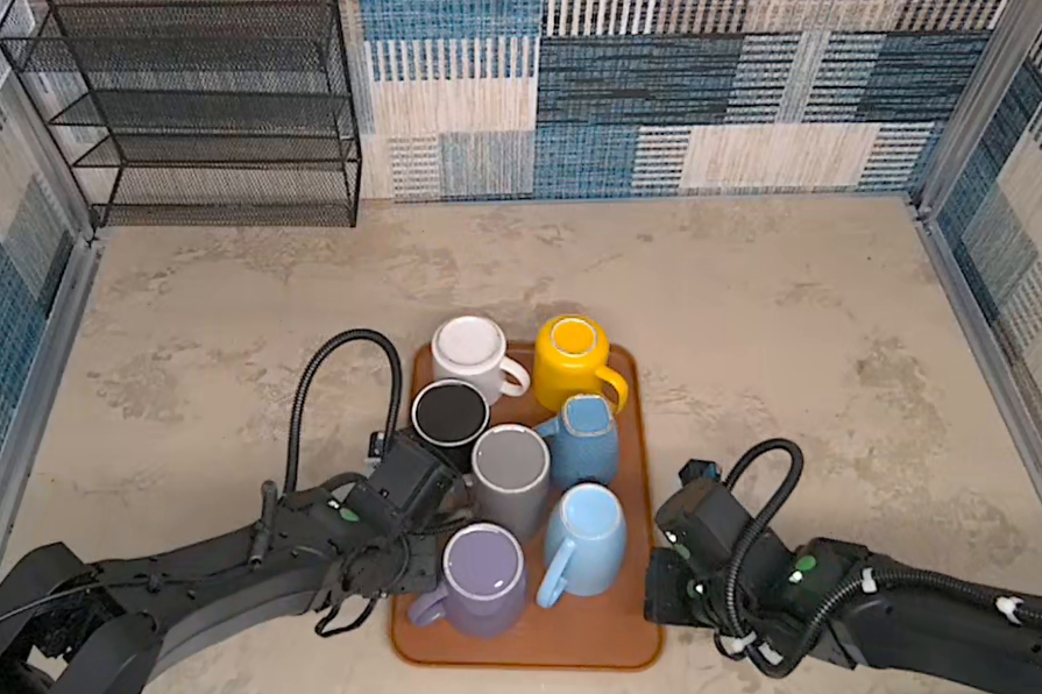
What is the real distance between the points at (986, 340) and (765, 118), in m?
0.403
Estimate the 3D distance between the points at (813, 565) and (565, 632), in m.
0.296
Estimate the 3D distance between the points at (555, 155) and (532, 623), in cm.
62.7
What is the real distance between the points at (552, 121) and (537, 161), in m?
0.071
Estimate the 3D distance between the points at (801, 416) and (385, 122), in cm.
63.6
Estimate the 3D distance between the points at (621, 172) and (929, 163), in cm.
42.4
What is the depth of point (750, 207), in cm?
123.8
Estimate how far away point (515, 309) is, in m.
1.127
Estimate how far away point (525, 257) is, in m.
1.179
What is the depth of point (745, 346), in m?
1.070
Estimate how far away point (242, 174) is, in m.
1.212
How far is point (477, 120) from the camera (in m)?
1.174
